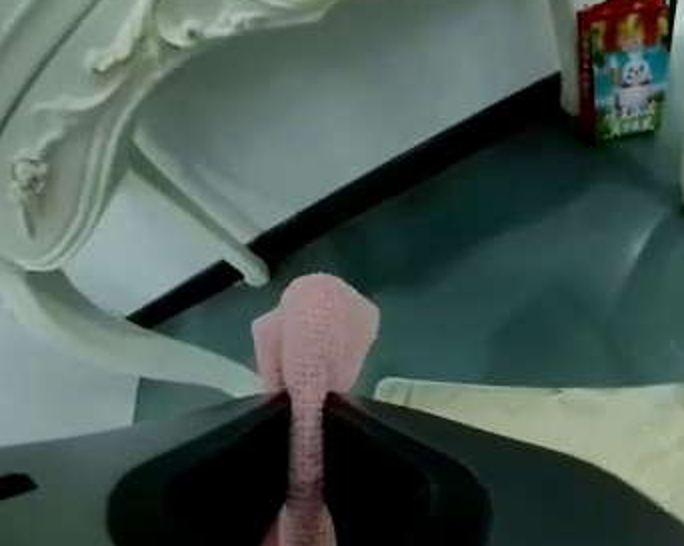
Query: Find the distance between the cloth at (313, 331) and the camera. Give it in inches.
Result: ~4.3 inches
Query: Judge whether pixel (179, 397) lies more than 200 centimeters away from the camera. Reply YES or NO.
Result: NO
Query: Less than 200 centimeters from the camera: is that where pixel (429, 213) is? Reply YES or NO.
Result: YES
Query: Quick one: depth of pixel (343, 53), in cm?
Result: ~48.3 centimeters
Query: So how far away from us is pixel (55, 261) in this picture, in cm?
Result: ~18.6 centimeters
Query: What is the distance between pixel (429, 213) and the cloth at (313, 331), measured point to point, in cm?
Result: ~64.8 centimeters
